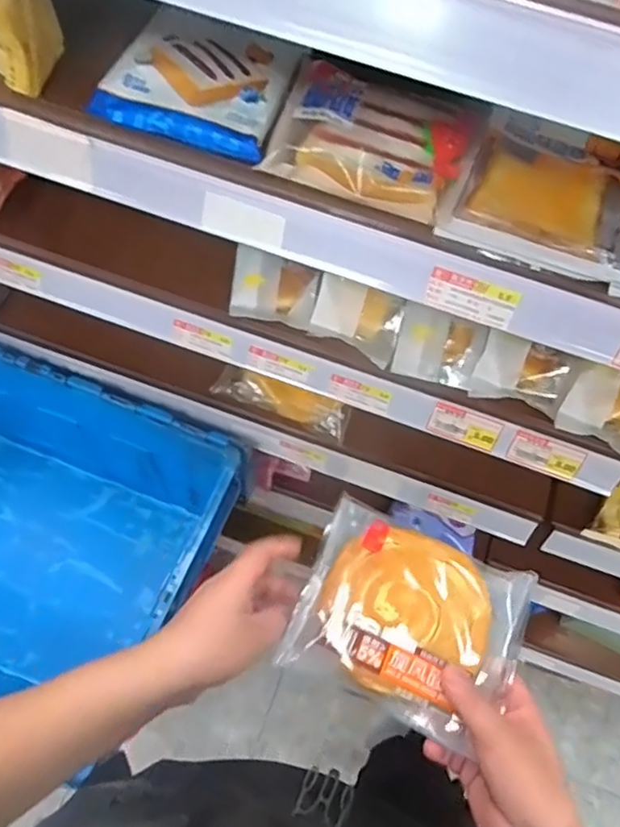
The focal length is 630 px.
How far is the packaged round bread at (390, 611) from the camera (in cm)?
52.8
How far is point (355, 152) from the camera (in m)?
0.44
